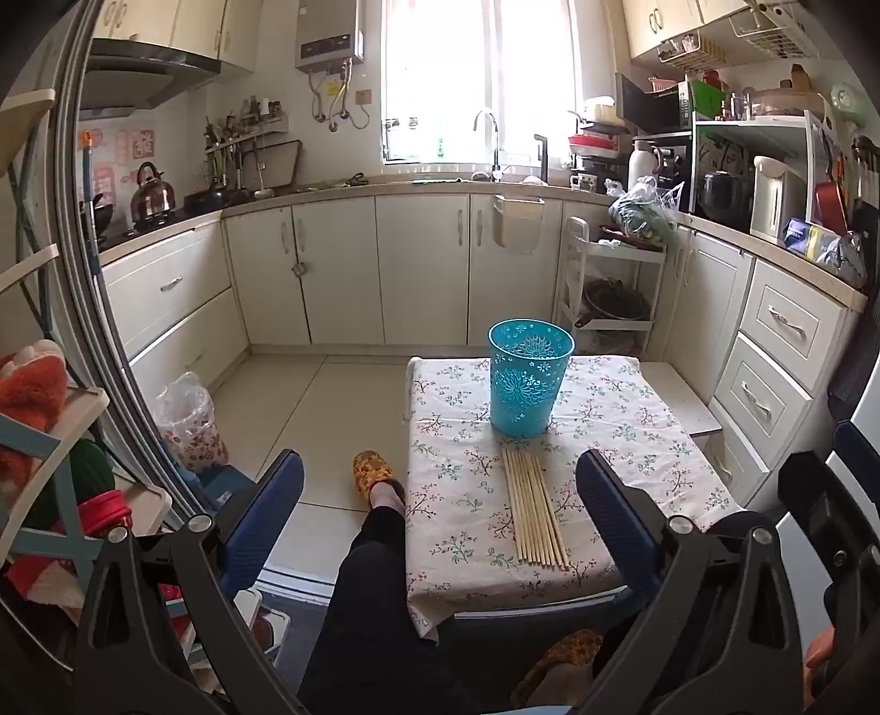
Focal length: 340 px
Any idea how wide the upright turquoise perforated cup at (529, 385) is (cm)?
11.3 centimeters

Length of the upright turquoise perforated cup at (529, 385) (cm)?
19.8 centimeters

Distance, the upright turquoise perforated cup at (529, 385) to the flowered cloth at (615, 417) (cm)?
23.6 centimeters

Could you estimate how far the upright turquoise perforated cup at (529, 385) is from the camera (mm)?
471 millimeters

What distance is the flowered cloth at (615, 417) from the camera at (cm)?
56.6 centimeters

